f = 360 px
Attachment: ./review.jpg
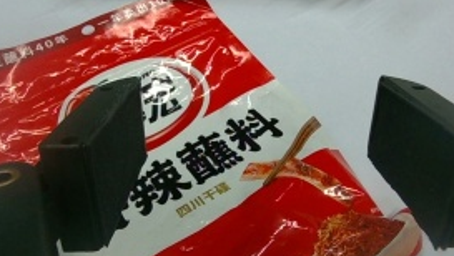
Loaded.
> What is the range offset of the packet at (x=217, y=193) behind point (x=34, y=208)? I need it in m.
0.099
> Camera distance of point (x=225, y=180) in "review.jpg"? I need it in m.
0.170
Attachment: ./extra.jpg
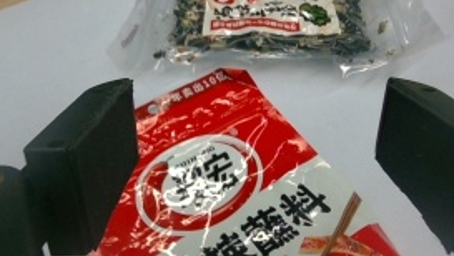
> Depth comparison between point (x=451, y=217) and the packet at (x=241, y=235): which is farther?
packet at (x=241, y=235)
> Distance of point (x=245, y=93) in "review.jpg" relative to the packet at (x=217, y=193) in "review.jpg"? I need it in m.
0.068
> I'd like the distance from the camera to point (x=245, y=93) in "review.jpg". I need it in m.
0.209
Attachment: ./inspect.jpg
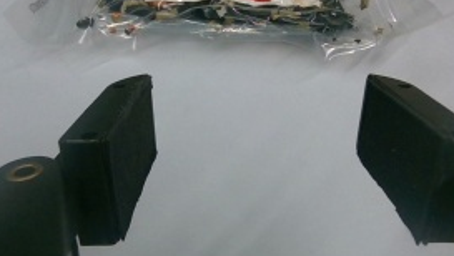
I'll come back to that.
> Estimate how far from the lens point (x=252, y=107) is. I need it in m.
0.209
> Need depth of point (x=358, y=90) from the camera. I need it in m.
0.228
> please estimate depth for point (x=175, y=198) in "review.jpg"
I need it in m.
0.166
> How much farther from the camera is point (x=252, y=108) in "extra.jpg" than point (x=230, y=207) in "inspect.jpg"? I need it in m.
0.100
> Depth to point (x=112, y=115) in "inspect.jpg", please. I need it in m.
0.083
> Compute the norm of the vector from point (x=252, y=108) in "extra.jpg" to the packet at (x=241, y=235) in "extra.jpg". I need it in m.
0.098
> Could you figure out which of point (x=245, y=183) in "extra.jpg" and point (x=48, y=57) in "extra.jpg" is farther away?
point (x=48, y=57) in "extra.jpg"
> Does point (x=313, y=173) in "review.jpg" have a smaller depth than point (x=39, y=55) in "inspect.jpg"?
Yes
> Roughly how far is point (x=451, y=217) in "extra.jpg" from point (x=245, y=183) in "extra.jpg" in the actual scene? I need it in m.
0.164
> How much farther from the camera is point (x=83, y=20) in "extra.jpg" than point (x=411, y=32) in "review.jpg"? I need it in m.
0.110
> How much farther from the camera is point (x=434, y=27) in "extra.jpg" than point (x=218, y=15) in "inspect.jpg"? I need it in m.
0.056
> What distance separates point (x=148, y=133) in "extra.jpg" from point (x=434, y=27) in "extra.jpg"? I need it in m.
0.239
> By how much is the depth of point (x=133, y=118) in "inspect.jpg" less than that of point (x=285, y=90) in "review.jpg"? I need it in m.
0.120
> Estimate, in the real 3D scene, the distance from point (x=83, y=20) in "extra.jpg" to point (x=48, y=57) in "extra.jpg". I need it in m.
0.055
